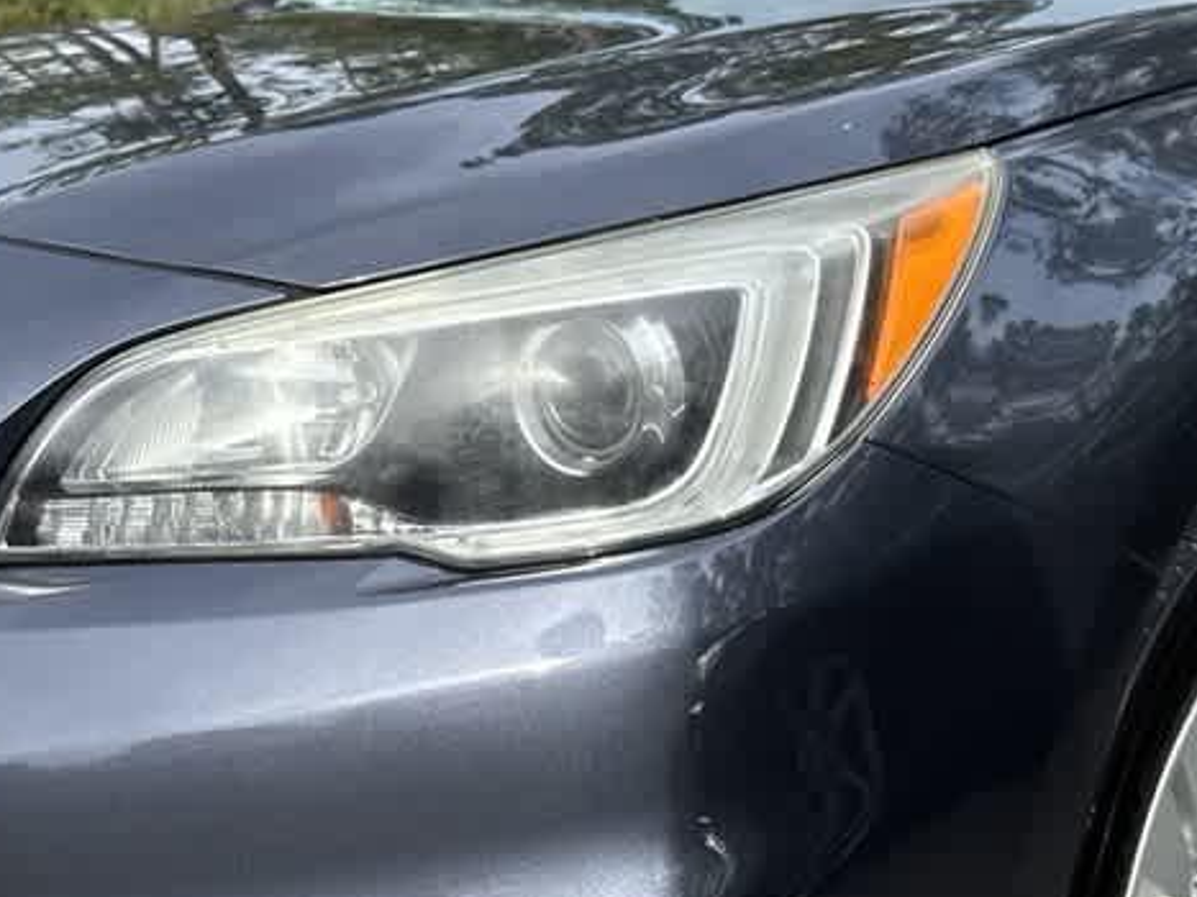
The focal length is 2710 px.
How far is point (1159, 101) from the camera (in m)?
1.922
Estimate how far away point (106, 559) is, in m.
1.637
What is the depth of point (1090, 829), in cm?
178.1
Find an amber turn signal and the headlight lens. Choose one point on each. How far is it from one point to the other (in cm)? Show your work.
Amber turn signal: pixel (924, 275), depth ~ 171.0 cm
Headlight lens: pixel (508, 395), depth ~ 165.7 cm
Difference across the image ~ 27.3 cm
Depth difference = 171.0 - 165.7 = 5.3 cm
Distance = sqrt(difference across the image**2 + depth difference**2) = sqrt(27.3**2 + 5.3**2) = 27.8 cm
